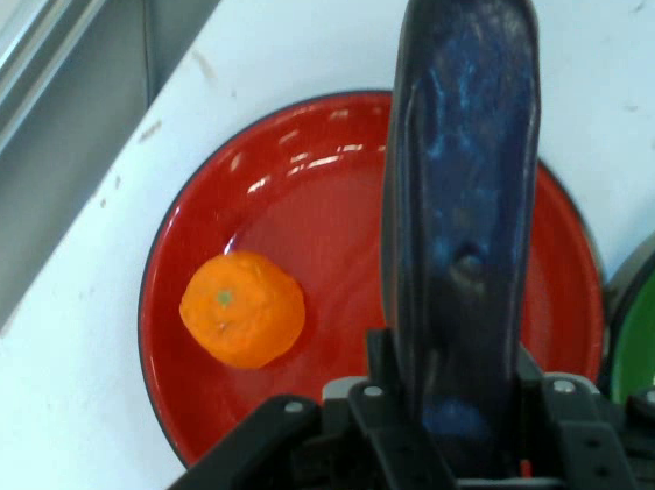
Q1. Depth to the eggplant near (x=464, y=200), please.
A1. 0.139 m

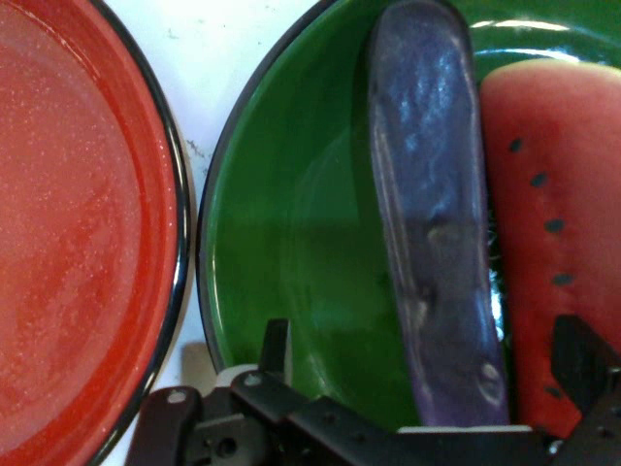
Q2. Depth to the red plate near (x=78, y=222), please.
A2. 0.241 m

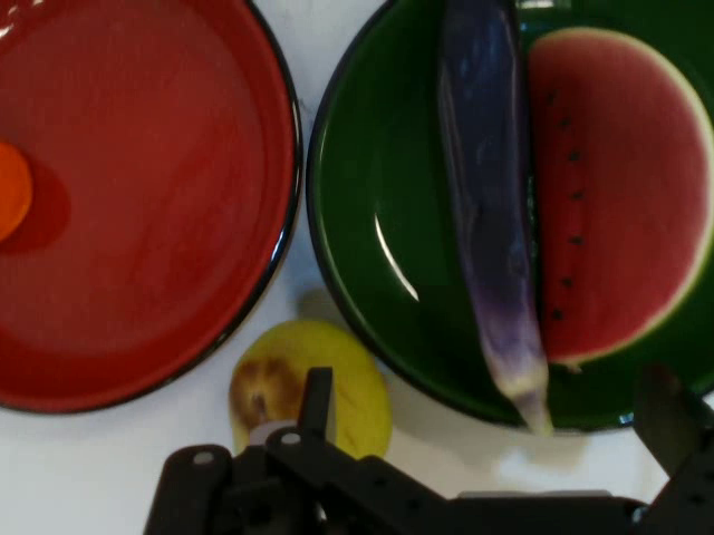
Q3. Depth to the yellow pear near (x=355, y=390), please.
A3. 0.280 m

